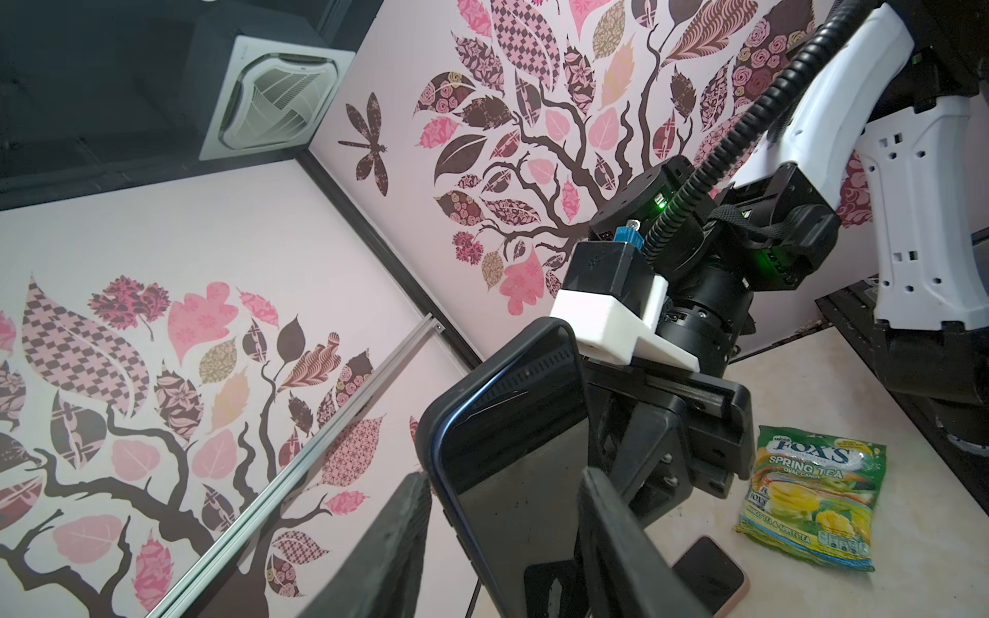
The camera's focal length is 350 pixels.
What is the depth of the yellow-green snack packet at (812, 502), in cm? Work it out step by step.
True size ≈ 14.8 cm
Edges: (802, 559), (825, 435)
Size in the image = √((825 - 802)² + (559 - 435)²) = 126 px
Distance = focal length · true size / size in the image = 350 · 14.8 / 126 = 41.1 cm
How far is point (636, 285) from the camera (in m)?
0.154
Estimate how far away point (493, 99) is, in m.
0.697
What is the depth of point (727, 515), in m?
0.474
